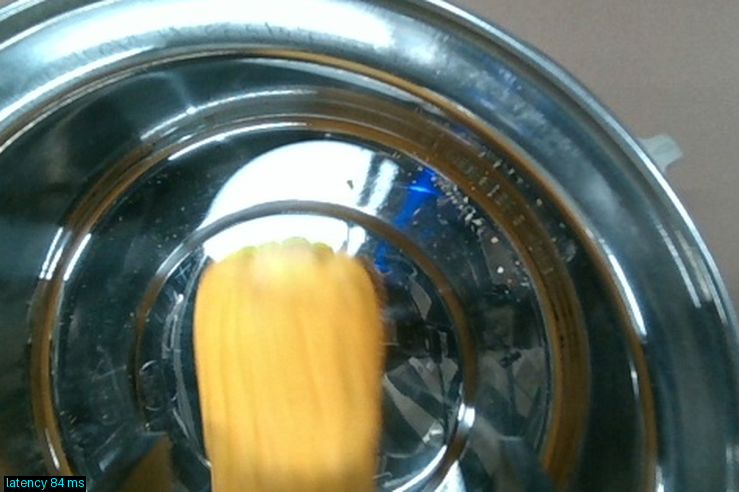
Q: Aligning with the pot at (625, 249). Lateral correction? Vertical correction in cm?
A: 7 cm right, then 6 cm up
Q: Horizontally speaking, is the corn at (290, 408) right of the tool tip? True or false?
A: false
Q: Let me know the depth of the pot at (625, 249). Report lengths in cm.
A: 14 cm
